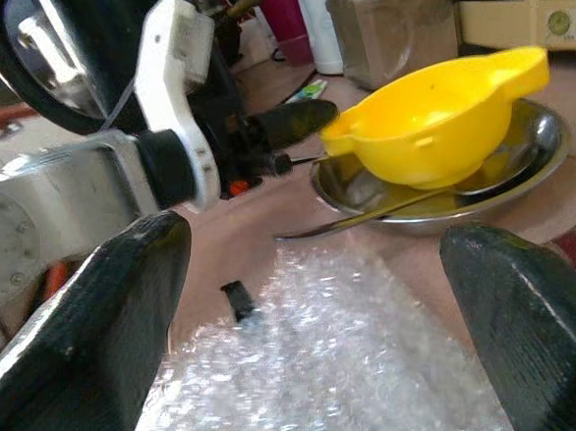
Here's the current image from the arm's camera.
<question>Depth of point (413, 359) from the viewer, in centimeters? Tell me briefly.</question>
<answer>13.6 centimeters.</answer>
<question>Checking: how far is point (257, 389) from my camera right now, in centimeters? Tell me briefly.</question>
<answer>Estimated at 16.6 centimeters.</answer>
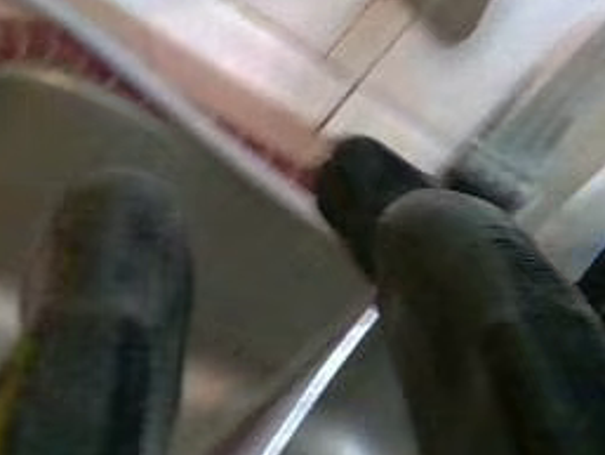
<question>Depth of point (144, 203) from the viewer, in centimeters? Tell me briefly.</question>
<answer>9.8 centimeters.</answer>
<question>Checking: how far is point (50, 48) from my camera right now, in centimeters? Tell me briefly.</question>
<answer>Estimated at 40.7 centimeters.</answer>
